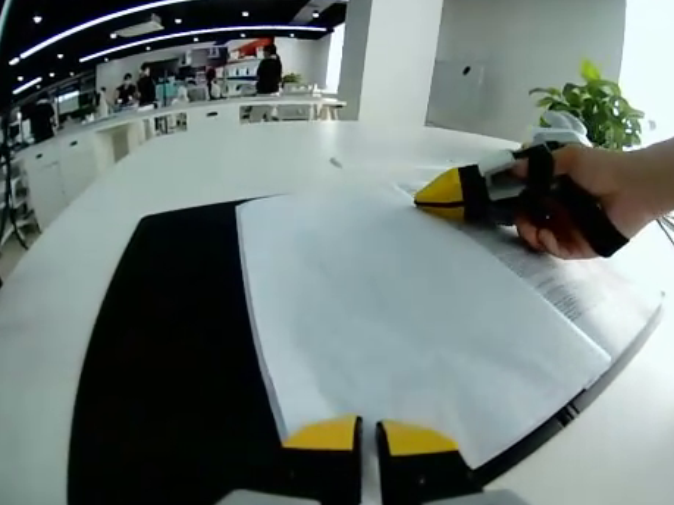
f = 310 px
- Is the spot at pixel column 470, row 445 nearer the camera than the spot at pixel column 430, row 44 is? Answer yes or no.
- Yes
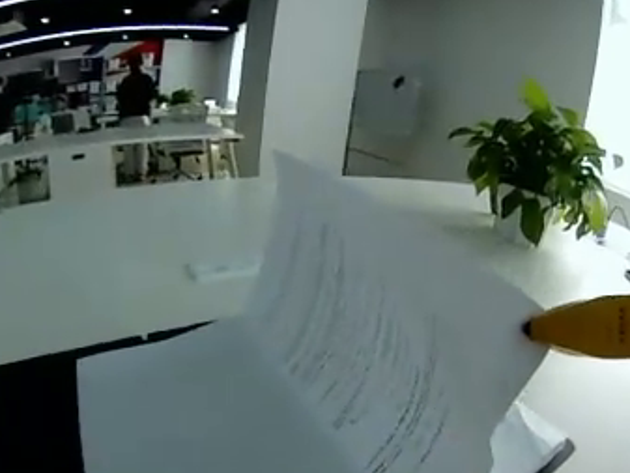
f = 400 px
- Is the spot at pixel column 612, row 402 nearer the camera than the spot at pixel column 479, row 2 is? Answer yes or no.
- Yes
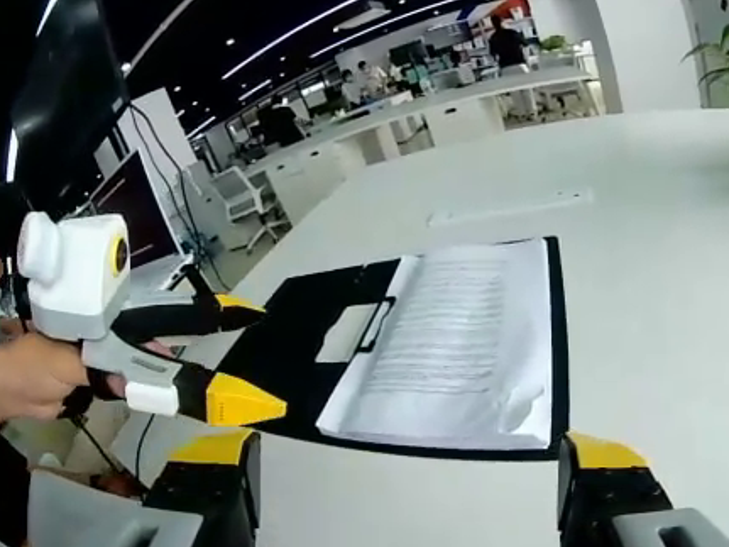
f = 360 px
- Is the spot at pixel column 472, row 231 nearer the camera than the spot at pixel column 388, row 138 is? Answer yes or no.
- Yes
